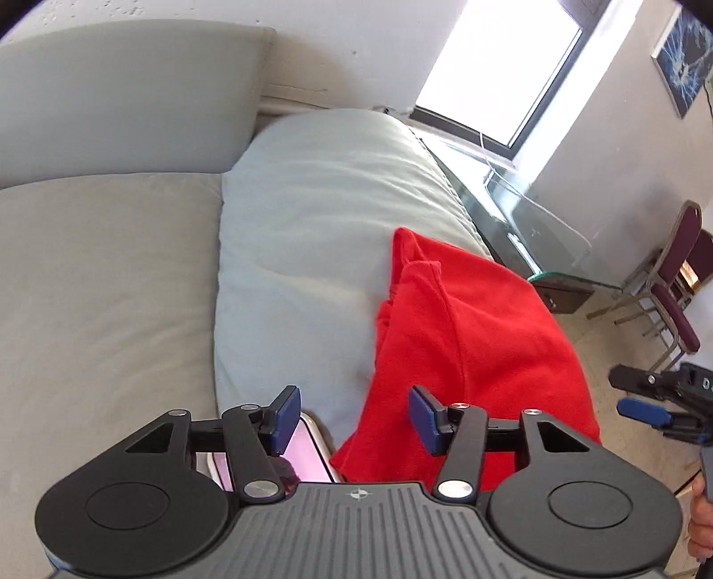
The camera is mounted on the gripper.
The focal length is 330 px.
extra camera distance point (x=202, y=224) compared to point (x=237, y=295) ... 3 inches
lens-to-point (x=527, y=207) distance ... 29 inches
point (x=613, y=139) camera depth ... 32 inches
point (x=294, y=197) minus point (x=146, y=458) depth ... 12 inches
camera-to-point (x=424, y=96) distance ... 30 inches
